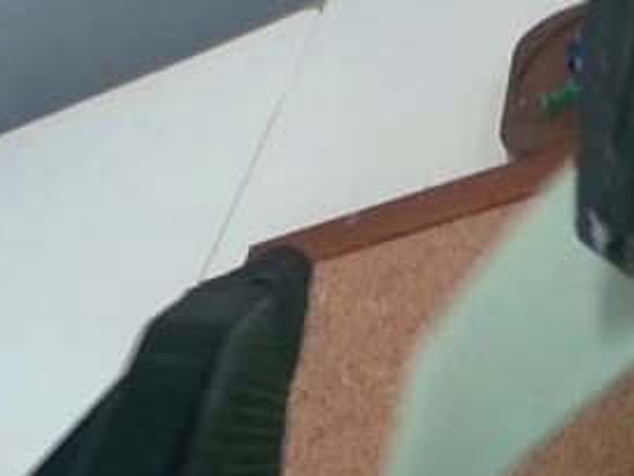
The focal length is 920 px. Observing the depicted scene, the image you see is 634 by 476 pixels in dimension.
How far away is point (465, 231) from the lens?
0.884ft

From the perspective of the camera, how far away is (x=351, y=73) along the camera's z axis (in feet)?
1.394

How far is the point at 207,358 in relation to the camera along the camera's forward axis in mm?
76

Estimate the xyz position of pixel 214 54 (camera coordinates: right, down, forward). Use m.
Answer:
(-0.059, -0.109, 0.552)

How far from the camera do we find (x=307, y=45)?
483 millimetres

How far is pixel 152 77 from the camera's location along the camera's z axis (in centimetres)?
58.2

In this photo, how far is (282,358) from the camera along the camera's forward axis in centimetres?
9.2

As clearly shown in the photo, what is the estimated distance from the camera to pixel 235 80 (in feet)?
1.638

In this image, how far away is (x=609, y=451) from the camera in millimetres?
184

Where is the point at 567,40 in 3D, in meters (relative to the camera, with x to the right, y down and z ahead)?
(0.091, -0.071, 0.320)

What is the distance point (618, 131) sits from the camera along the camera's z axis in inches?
2.51
